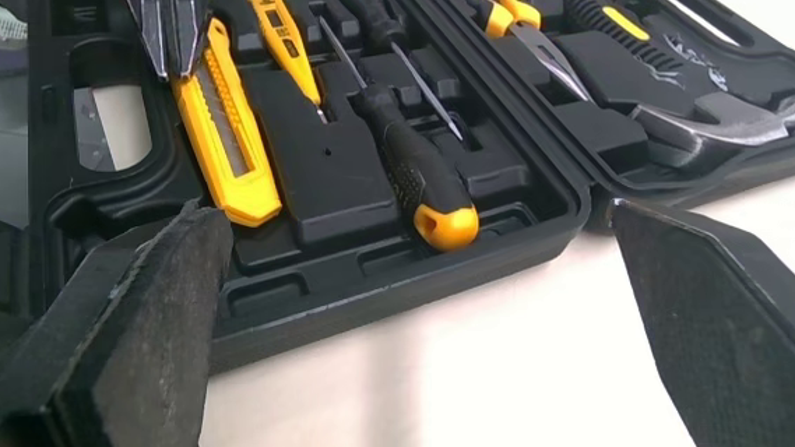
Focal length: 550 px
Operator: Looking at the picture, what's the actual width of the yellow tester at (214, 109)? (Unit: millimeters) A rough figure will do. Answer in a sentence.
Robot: I'd put it at 26 mm.
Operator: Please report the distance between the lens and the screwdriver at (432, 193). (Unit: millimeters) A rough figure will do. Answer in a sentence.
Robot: It's about 202 mm away.
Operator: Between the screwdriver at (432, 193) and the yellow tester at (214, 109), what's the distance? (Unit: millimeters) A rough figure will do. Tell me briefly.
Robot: Looks like 96 mm.
